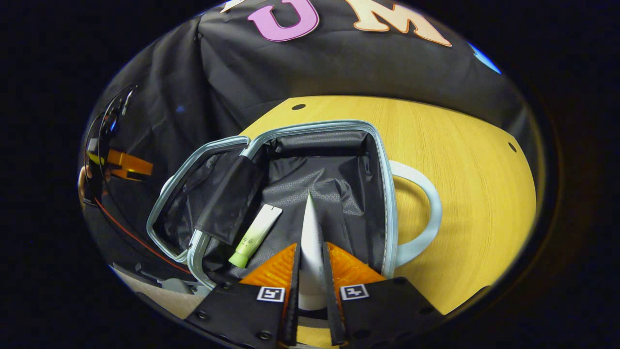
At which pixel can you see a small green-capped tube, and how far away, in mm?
(255, 234), 204 mm

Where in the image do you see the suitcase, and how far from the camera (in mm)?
(387, 194), 151 mm

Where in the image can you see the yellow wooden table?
[460, 159]

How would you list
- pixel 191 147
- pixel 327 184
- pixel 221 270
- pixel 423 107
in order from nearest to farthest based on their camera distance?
pixel 221 270, pixel 327 184, pixel 423 107, pixel 191 147

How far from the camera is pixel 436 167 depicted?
237mm

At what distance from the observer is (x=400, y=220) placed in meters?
0.200

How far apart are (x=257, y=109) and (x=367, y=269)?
2.845ft

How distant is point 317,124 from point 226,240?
0.259m

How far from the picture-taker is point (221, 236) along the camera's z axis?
0.175m

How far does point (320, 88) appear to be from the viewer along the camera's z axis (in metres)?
0.537

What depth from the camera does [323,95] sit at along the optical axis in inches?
22.46

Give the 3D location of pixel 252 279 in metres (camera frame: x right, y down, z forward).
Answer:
(-0.037, 0.072, 0.074)

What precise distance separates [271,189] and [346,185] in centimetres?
12.8

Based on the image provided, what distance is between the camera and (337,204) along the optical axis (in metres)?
0.229

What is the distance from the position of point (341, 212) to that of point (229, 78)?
2.859 ft

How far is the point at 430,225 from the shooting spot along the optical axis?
0.137 m

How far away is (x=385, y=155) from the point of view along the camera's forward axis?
188 millimetres

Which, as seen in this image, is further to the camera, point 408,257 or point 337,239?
point 337,239

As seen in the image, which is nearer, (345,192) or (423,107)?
(345,192)

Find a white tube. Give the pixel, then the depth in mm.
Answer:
[310,222], 151 mm

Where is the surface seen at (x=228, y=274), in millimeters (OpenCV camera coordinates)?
(-120, 158, 165)
